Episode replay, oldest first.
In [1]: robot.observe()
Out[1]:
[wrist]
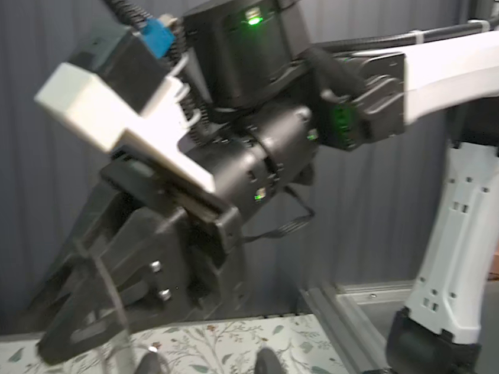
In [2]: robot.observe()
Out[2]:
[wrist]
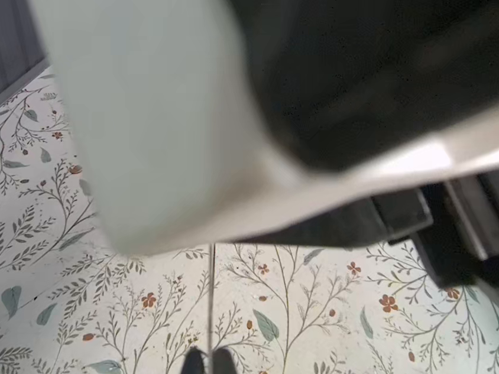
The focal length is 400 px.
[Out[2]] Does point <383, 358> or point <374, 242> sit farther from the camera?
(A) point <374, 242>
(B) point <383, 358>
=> (B) point <383, 358>
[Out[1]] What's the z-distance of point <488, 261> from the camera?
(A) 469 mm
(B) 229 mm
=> (A) 469 mm
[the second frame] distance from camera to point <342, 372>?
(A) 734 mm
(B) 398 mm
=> (B) 398 mm
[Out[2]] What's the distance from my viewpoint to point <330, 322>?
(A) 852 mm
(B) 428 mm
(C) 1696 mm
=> (B) 428 mm
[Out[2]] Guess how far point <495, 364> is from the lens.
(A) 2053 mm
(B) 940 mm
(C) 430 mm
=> (C) 430 mm
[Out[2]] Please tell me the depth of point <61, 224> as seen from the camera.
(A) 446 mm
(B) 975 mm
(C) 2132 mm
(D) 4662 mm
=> (A) 446 mm
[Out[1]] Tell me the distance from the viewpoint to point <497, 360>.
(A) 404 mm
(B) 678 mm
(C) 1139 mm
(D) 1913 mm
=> (B) 678 mm
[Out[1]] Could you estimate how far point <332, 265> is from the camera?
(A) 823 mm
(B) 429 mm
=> (A) 823 mm
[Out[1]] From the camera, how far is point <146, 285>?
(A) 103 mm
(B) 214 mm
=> (B) 214 mm
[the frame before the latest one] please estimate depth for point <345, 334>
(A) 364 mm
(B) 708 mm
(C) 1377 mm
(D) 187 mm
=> (B) 708 mm
